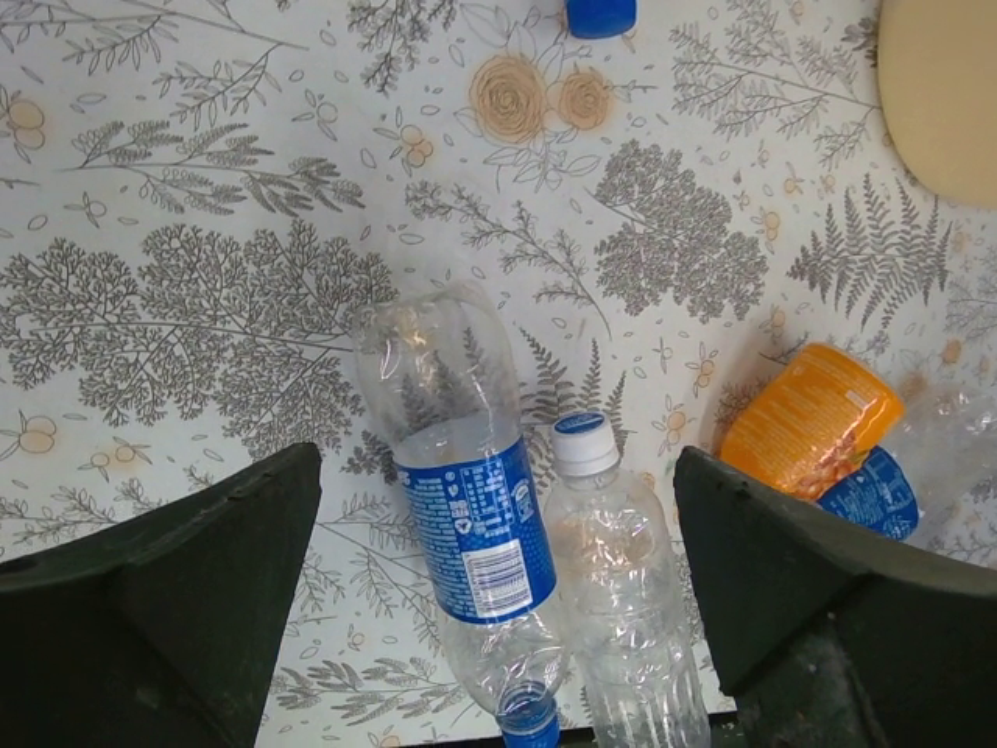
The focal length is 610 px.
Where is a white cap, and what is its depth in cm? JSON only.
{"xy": [583, 440], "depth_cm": 28.1}
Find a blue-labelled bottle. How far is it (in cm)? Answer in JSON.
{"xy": [433, 354], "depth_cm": 28.7}
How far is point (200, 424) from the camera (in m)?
0.26
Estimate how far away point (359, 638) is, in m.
0.30
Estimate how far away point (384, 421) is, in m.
0.27
